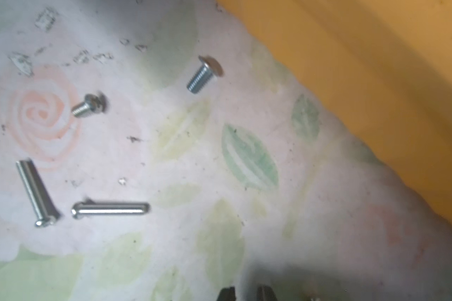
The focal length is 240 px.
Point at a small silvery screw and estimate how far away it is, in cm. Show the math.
Location: (212, 68)
Edges: (200, 90), (213, 58)
Size in pixels = √((213 − 200)² + (90 − 58)²) = 35 px
True size ≈ 1.6 cm
Depth = focal length × true size / size in pixels = 240 × 1.6 / 35 = 11.0 cm
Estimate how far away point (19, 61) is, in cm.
12.1
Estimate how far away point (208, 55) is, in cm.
11.9
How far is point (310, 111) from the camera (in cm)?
11.5
